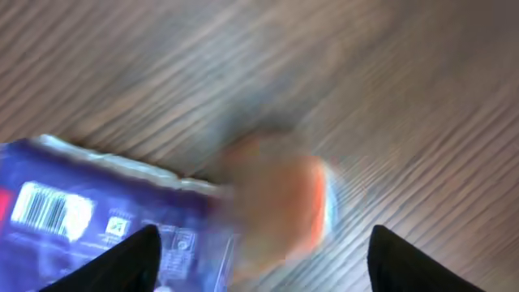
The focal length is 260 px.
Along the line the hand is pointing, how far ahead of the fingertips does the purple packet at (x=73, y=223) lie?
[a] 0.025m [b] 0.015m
[a] 0.025m

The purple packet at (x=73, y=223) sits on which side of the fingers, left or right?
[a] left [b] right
[a] left

